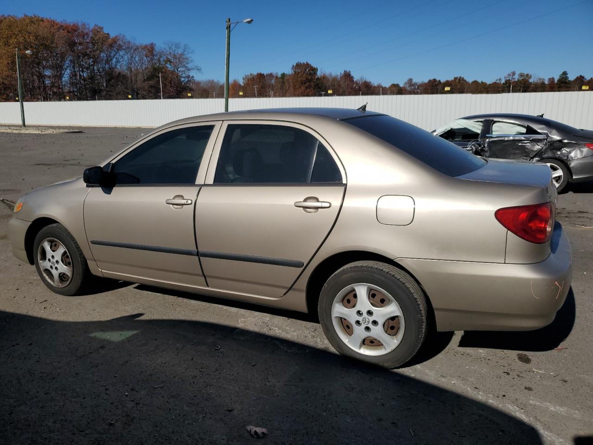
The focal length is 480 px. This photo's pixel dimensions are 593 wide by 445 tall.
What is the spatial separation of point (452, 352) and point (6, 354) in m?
3.15

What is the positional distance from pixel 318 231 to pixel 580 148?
25.1 feet

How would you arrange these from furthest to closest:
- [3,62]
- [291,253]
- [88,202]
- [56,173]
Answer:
[3,62], [56,173], [88,202], [291,253]

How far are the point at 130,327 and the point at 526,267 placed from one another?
2.93 meters

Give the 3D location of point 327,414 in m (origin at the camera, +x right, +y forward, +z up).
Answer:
(0.18, 2.69, -1.07)

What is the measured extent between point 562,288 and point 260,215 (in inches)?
76.1

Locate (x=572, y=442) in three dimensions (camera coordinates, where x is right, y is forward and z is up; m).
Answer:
(1.40, 2.43, -1.11)

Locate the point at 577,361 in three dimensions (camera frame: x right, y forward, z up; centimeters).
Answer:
(189, 324, -93)

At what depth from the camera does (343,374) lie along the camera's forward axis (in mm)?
3102

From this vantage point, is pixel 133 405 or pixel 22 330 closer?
pixel 133 405

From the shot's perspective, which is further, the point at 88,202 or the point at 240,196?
the point at 88,202

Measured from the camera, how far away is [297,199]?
321cm

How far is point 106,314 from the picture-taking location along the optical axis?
4.13 metres

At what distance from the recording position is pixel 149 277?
4.02 metres

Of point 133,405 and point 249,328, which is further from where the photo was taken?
point 249,328

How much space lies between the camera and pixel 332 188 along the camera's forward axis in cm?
314

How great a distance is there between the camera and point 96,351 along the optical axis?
3.46 m

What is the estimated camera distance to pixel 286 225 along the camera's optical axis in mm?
3236

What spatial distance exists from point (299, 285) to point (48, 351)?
6.12 feet

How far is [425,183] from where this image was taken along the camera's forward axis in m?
2.90

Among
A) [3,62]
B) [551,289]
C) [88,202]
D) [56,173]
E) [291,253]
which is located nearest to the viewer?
[551,289]

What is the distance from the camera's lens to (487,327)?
2.90 m

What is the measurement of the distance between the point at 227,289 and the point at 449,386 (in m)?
1.71
